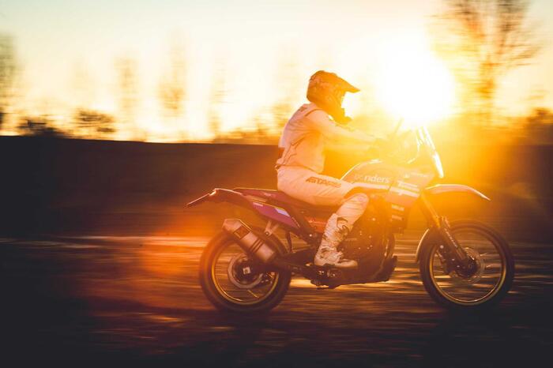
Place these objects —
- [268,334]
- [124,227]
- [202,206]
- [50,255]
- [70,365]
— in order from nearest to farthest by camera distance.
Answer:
[70,365], [268,334], [50,255], [124,227], [202,206]

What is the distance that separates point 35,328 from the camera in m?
6.19

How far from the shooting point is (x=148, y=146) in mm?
18188

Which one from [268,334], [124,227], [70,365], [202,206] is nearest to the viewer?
[70,365]

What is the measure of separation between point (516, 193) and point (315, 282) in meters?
10.5

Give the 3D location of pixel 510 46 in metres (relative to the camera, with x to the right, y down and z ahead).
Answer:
(6.59, -3.85, 21.17)

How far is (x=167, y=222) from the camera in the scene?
49.8 ft

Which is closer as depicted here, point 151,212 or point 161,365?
point 161,365

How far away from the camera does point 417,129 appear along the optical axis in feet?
22.4

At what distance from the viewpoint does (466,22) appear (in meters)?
21.6

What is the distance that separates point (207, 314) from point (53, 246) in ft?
17.9

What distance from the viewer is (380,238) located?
6809 mm

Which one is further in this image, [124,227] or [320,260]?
[124,227]

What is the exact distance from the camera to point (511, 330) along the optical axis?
615 cm

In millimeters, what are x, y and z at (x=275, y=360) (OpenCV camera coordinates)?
(-8, 1230, 5246)

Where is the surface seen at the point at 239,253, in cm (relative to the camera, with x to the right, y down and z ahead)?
(-34, 64, 696)

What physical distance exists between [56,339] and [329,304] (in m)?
2.62

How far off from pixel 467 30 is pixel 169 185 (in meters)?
9.83

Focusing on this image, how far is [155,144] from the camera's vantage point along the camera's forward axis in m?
18.2

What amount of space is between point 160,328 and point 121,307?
3.21 ft

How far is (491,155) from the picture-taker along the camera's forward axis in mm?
16359

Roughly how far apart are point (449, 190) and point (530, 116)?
620 inches

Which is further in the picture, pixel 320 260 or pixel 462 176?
pixel 462 176
